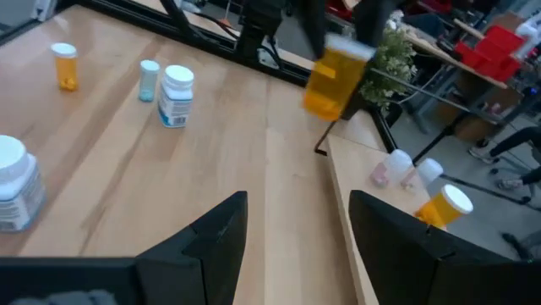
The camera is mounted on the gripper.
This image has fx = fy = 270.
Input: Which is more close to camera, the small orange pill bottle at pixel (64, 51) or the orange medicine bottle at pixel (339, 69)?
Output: orange medicine bottle
